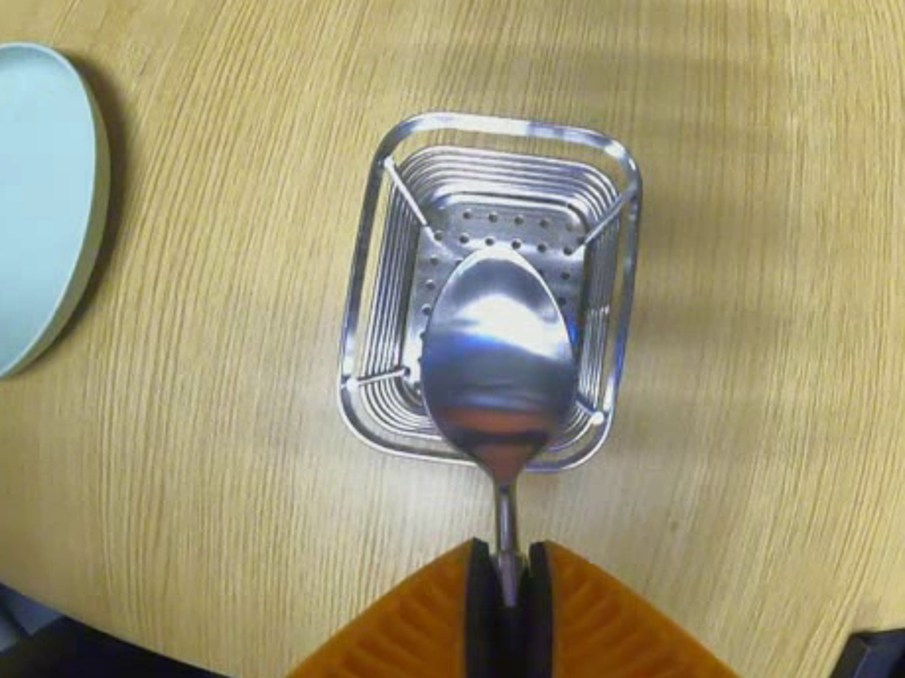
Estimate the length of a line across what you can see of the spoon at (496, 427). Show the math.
Real span: about 3.3 cm
Edges: (453, 445), (574, 397)
Apparent span = sqrt((574 - 453)^2 + (445 - 397)^2) = 130 px
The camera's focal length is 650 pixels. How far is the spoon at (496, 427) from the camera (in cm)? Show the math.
Distance from the camera = focal length * real span / apparent span = 650 * 3.3 / 130 = 16.5 cm
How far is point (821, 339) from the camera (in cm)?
26.9
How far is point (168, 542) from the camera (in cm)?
27.3
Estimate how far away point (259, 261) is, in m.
0.281
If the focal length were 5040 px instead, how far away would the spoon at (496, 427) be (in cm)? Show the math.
Distance from the camera = focal length * real span / apparent span = 5040 * 3.3 / 130 = 127.9 cm
